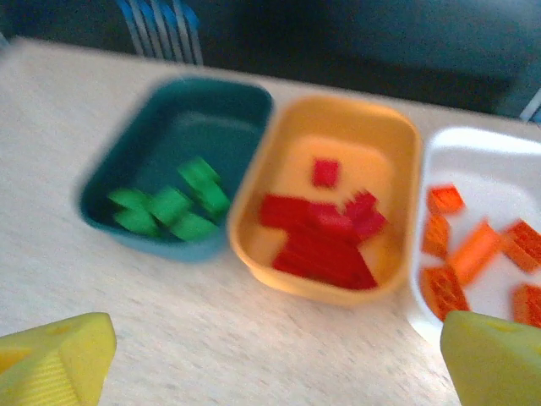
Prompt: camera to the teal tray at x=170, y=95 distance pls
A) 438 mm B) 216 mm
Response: A

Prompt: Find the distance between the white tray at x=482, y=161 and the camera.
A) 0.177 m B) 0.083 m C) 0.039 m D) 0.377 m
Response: D

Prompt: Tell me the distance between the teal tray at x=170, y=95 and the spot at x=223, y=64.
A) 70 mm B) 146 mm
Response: B

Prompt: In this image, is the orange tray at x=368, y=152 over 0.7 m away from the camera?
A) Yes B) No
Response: B

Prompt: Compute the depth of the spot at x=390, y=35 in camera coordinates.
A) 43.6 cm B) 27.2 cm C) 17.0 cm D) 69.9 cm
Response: A

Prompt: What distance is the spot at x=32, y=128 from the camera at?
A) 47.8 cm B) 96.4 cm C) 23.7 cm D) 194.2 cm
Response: A

